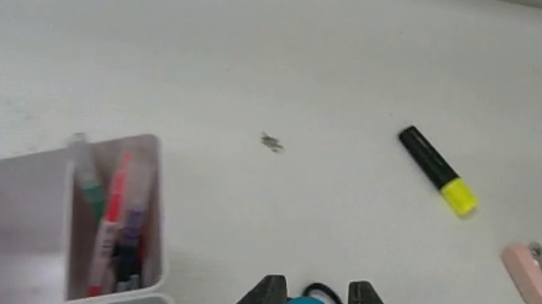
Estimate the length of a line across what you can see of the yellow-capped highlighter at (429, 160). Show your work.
True span ≈ 10.4 cm
Edges: (405, 130), (471, 211)
Apparent span = √((471 − 405)² + (211 − 130)²) = 104 px
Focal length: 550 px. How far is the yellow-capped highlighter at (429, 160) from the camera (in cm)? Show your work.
Distance from the camera = focal length × true span ÷ apparent span = 550 × 10.4 ÷ 104 = 55.0 cm
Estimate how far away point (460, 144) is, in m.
0.583
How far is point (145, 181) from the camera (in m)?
0.308
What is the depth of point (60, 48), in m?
0.461
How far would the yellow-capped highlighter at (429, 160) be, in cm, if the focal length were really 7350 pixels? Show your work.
Distance from the camera = focal length × true span ÷ apparent span = 7350 × 10.4 ÷ 104 = 735.0 cm
